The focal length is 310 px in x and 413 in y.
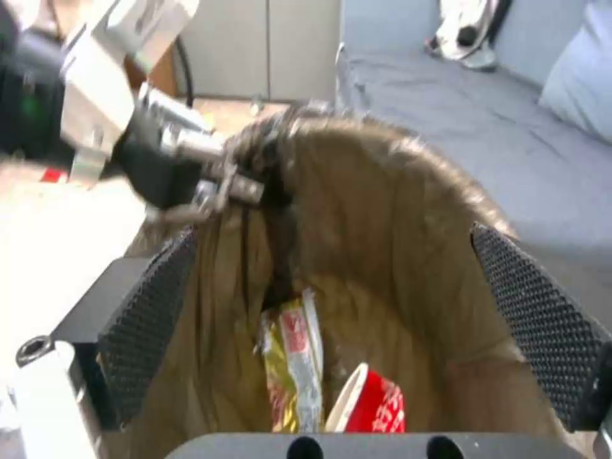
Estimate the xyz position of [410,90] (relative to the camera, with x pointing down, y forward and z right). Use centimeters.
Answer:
(-32.4, 97.5, 32.5)

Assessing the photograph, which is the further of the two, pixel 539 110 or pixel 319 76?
pixel 319 76

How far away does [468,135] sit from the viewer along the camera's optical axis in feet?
2.396

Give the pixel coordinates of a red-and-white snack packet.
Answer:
(370, 401)

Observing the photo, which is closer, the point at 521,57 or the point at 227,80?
the point at 521,57

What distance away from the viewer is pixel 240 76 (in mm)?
1919

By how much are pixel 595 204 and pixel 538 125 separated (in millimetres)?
347

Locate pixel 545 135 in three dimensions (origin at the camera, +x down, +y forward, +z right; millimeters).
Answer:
(-172, 758, 586)

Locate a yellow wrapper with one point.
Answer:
(290,364)

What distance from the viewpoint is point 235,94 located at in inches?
77.45

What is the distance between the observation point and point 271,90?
6.405 ft

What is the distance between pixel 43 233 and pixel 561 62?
154.6 centimetres

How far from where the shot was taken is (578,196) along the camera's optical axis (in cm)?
54.8

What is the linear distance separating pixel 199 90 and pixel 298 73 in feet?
2.053

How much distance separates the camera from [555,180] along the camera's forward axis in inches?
23.01

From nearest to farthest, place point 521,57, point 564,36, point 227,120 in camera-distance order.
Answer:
point 564,36 → point 521,57 → point 227,120

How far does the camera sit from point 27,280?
30.60 inches

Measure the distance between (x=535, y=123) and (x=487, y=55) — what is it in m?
0.571

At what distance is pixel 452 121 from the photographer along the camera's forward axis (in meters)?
0.790
